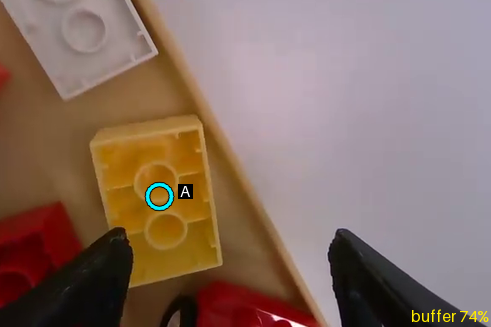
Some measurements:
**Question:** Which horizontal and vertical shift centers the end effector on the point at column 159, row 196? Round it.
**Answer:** It needs 2 cm to the left and 1 cm up.

